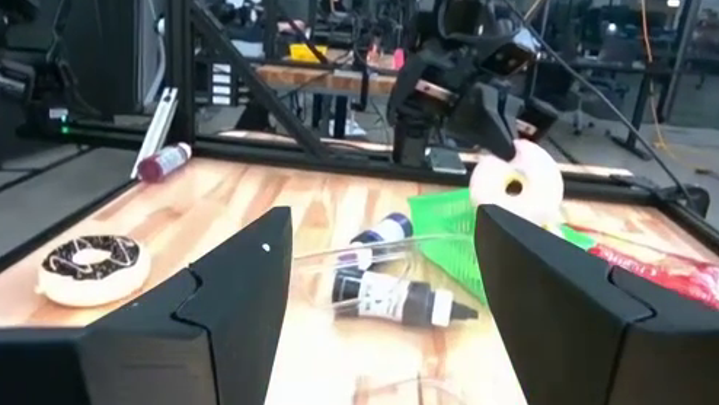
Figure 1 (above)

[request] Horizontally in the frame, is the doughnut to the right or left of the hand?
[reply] Left
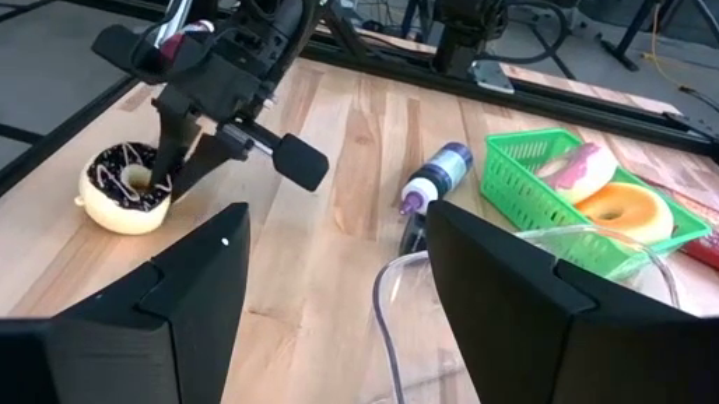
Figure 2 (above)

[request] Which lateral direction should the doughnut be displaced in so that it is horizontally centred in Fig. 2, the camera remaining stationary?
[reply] Left
